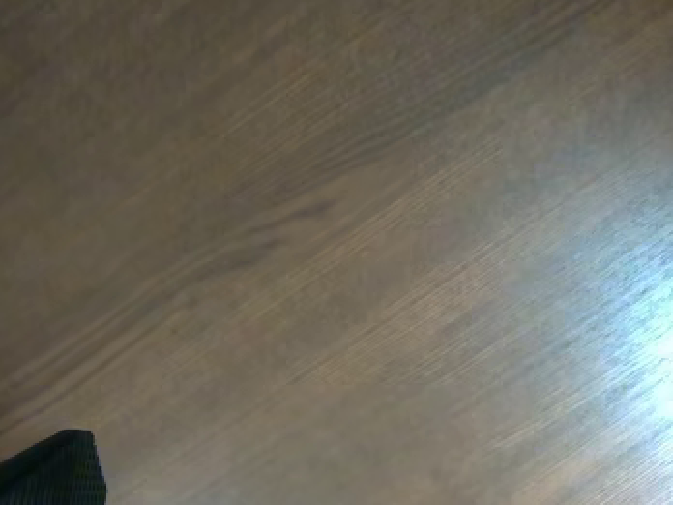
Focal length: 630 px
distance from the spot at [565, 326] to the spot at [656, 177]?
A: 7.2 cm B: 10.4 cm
B: 10.4 cm
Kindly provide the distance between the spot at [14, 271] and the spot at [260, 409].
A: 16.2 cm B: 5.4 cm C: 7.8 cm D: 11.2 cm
A: 16.2 cm
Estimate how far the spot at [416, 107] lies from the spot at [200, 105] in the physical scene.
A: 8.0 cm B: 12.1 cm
B: 12.1 cm
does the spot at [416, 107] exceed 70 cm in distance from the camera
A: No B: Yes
A: No
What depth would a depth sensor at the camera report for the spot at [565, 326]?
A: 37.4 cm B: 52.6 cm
A: 37.4 cm
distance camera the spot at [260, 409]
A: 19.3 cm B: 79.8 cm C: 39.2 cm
C: 39.2 cm
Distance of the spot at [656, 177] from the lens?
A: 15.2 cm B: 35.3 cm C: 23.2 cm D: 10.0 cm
B: 35.3 cm
